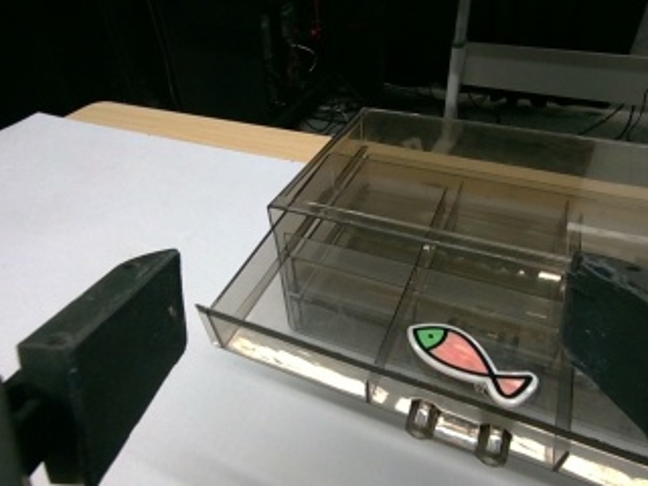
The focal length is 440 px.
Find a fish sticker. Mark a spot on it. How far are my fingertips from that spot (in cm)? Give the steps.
Where the fingertips would meet: pixel (368, 268), depth ≈ 11.2 cm
Fish sticker: pixel (448, 349), depth ≈ 19.0 cm
Ahead = object depth - fingertip depth = 19.0 - 11.2 = 7.8 cm
Right of the fingertips ≈ 4.1 cm
Down from the fingertips ≈ 4.0 cm
Distance = √(ahead² + right² + down²) = √(7.8² + 4.1² + 4.0²) = 9.7 cm
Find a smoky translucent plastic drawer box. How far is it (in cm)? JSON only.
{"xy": [418, 227], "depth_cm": 20.7}
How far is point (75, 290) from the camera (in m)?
0.336
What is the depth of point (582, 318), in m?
0.088
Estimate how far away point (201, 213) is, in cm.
40.4
